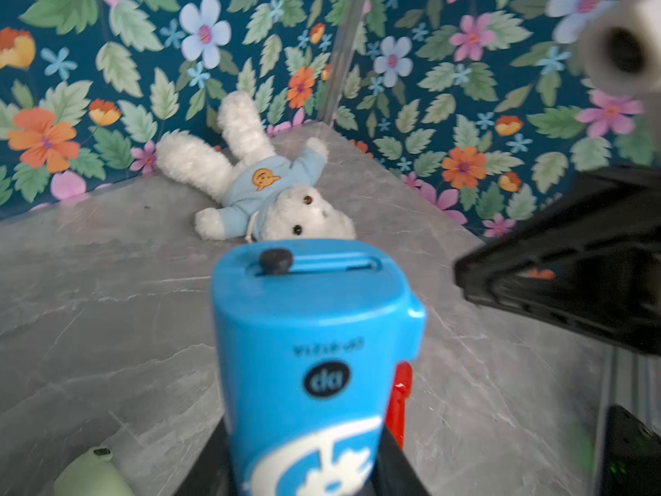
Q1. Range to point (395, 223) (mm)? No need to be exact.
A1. ~565 mm.

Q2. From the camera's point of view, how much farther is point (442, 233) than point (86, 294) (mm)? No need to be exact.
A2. ~281 mm.

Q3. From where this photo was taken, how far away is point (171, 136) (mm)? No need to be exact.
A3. ~382 mm.

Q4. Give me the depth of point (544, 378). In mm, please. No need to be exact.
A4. ~438 mm.

